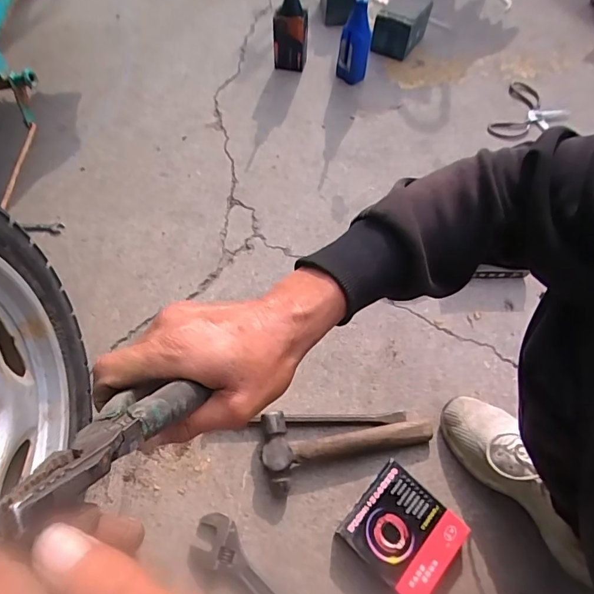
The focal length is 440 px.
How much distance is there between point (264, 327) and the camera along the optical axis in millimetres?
278

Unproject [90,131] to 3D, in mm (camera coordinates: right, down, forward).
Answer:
(-495, -397, 1005)

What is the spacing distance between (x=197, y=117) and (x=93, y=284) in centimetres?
49.6

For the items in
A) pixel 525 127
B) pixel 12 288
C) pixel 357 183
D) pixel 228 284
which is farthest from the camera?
pixel 525 127

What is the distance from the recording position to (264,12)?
4.092ft

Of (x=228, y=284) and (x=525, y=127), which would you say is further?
(x=525, y=127)

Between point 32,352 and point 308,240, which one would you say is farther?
point 308,240

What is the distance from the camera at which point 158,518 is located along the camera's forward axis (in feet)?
1.954

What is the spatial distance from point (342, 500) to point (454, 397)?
0.768 ft

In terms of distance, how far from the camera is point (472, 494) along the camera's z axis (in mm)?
649

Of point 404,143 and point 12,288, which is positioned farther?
point 404,143

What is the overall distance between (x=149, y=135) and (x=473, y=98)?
2.631 ft

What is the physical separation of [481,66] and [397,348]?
891 millimetres

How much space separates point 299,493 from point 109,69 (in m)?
1.091

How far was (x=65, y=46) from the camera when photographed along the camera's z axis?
47.10 inches

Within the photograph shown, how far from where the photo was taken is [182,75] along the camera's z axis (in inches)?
44.48

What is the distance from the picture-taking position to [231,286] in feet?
2.590

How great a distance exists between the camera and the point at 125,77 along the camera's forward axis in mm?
1084

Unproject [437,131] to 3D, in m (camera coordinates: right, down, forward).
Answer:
(0.322, -0.384, 1.017)

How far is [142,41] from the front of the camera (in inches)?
49.50

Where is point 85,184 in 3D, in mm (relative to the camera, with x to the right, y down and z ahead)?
(-458, -243, 907)

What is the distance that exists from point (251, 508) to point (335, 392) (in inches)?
8.26

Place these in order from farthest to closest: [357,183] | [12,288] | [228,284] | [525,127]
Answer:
[525,127] > [357,183] > [228,284] > [12,288]
